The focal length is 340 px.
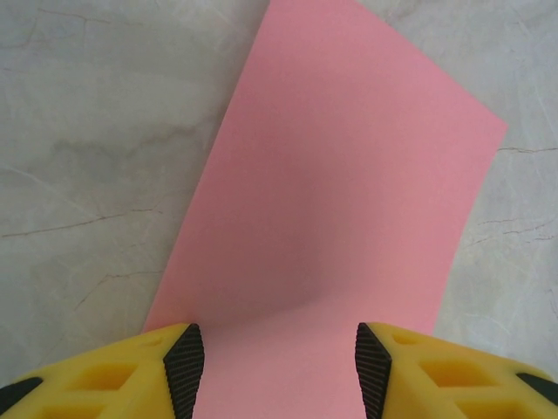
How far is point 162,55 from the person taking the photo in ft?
0.268

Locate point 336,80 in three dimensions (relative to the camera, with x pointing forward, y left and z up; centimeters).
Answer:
(9.9, -1.8, 3.7)

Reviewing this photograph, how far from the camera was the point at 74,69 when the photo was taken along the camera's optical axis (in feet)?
0.249

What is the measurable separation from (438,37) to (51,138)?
0.378 feet

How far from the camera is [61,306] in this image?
0.266 feet

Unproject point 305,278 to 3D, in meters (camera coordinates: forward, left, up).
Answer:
(0.103, -0.009, -0.020)

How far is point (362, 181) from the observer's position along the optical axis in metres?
0.106

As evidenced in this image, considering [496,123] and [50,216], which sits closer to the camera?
[50,216]

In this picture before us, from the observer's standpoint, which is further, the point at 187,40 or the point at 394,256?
the point at 394,256

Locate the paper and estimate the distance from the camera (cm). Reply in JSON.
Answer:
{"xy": [340, 210], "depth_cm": 10.5}

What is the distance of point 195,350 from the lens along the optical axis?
0.091m

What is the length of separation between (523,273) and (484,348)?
0.114 feet

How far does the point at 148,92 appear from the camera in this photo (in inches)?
3.22

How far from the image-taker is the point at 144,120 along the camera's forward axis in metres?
0.082

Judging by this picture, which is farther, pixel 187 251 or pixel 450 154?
pixel 450 154

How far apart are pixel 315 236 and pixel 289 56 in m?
0.051

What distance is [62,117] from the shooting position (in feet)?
0.250

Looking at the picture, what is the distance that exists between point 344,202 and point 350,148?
1.6 centimetres
